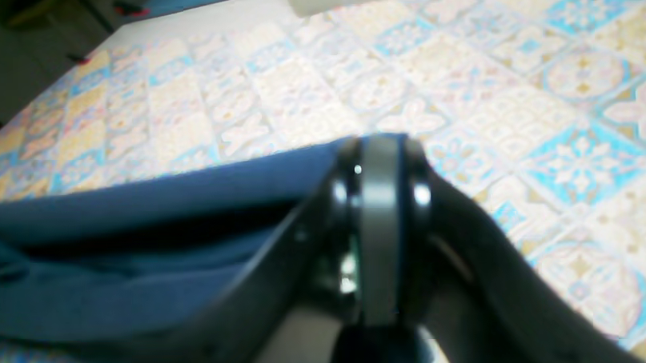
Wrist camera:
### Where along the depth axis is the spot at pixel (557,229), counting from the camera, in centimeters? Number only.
32.4

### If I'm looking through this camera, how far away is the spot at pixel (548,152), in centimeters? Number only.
37.5

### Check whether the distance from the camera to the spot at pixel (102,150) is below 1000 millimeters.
Yes.

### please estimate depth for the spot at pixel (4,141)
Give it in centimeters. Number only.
93.4

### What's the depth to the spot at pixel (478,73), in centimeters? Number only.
49.4

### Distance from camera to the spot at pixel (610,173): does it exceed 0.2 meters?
Yes.

